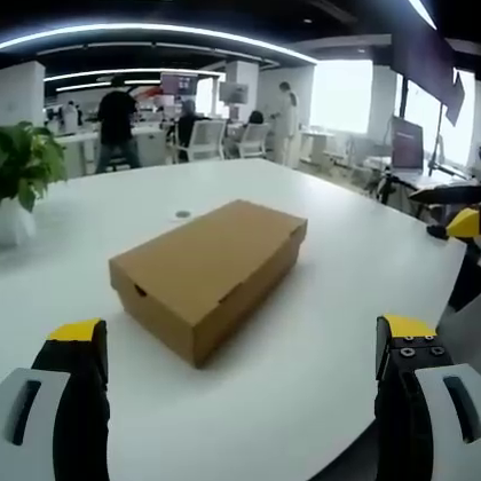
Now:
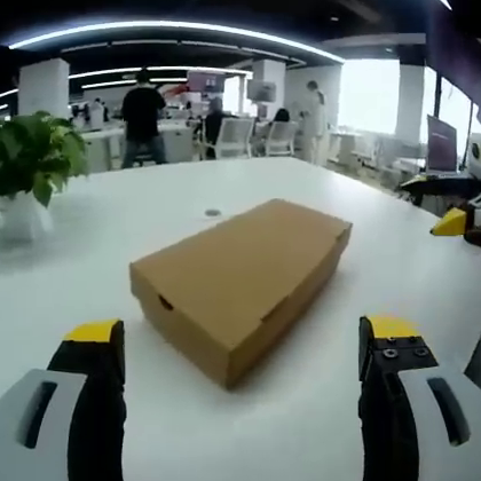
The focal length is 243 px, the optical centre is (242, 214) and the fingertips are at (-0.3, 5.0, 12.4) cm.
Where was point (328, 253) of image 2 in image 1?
[281, 246]
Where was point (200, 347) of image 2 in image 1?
[171, 328]
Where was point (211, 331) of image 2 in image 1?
[177, 310]
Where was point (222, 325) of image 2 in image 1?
[187, 306]
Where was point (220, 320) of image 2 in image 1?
[185, 301]
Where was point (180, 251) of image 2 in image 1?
[152, 248]
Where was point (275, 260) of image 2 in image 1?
[233, 253]
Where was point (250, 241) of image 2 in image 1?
[212, 237]
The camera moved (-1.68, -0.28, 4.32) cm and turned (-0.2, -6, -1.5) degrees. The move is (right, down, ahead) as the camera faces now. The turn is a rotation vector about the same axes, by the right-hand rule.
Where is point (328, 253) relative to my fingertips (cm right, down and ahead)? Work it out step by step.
In image 1: (281, 246)
Lens distortion: too large to triangulate
Depth by eye ~ 29.4 cm
Right of the camera ~ 11.0 cm
Down from the camera ~ 5.0 cm
Offset = (right, down, depth) - fingertips = (11.0, 5.0, 29.4) - (-0.3, 5.0, 12.4) = (11.3, 0.0, 17.0) cm
Between the fingers? no
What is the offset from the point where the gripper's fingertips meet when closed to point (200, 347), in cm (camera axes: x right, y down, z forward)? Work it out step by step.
In image 1: (171, 328)
Lens distortion: too large to triangulate
Depth by eye ~ 19.4 cm
Right of the camera ~ -3.7 cm
Down from the camera ~ 12.0 cm
Offset = (right, down, depth) - fingertips = (-3.7, 12.0, 19.4) - (-0.3, 5.0, 12.4) = (-3.4, 7.0, 7.0) cm
Between the fingers? no
